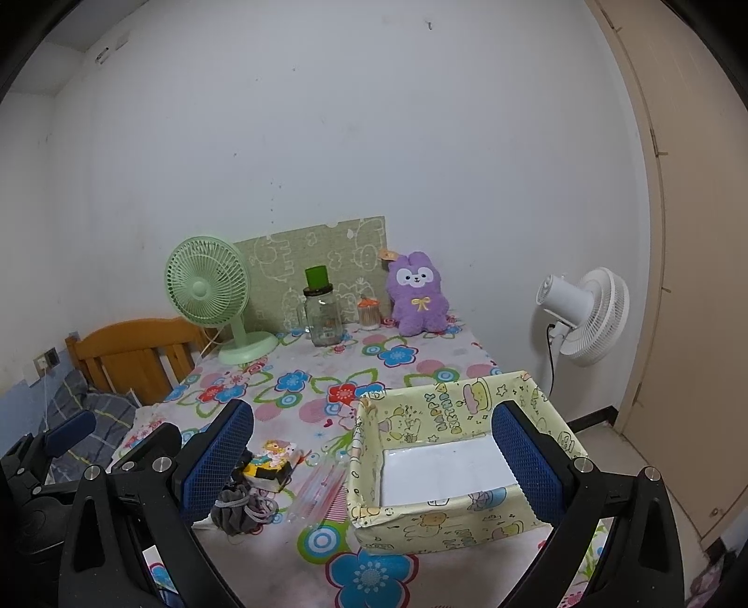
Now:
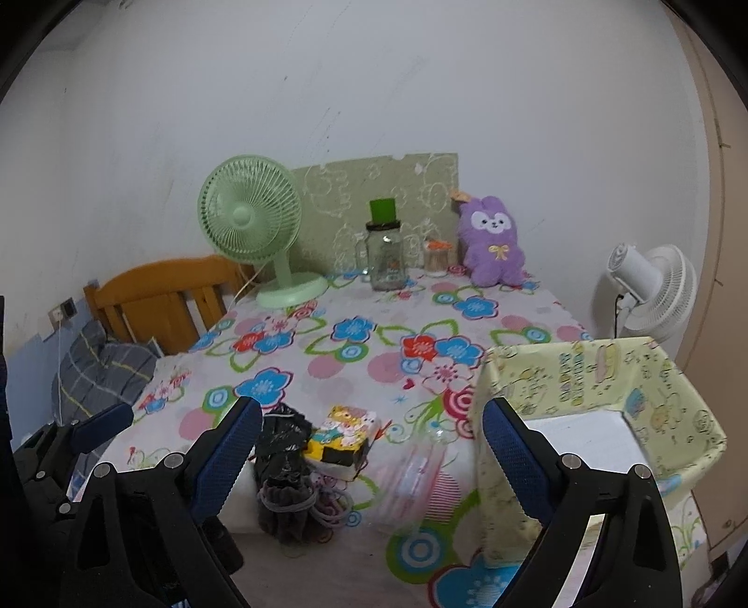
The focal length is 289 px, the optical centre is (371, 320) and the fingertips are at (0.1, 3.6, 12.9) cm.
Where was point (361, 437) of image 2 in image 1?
[283, 461]
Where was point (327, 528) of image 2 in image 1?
[258, 523]
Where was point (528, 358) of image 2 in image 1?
[394, 399]
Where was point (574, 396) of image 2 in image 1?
[452, 426]
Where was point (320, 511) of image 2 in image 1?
[253, 511]
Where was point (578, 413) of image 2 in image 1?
[463, 439]
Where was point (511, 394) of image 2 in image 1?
[391, 427]
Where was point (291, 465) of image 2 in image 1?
[233, 478]
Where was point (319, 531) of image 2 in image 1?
[252, 525]
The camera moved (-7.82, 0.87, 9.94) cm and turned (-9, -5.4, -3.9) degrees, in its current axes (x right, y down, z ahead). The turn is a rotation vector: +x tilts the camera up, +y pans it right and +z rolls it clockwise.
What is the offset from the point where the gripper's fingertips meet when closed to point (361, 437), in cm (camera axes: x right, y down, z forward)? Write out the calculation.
Match in image 1: (283, 461)
Lens distortion: too large to triangulate
Depth by eye: about 24.7 cm
Right of the camera: about -0.9 cm
Down from the camera: about 10.6 cm
From the fingertips = (right, down, depth) - fingertips = (-0.9, 10.6, 24.7) - (0.1, 3.6, 12.9) = (-1.0, 7.0, 11.8) cm
Between the fingers? no
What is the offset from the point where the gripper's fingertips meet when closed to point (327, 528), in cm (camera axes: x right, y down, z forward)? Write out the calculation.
Match in image 1: (258, 523)
Lens distortion: too large to triangulate
Depth by eye: about 18.2 cm
Right of the camera: about -3.5 cm
Down from the camera: about 16.3 cm
From the fingertips = (right, down, depth) - fingertips = (-3.5, 16.3, 18.2) - (0.1, 3.6, 12.9) = (-3.6, 12.7, 5.3) cm
Between the fingers? no
